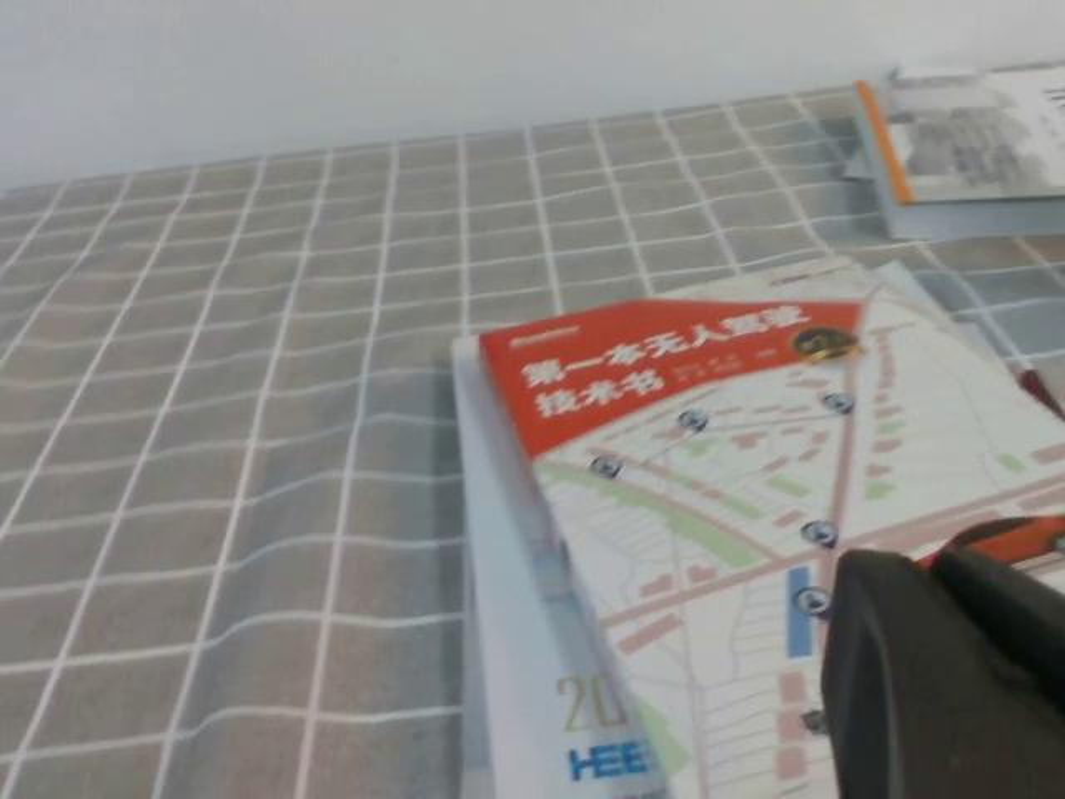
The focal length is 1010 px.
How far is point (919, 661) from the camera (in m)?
0.083
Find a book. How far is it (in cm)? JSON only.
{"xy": [708, 503], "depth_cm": 33.1}
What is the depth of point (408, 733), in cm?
31.1
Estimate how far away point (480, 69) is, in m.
0.718
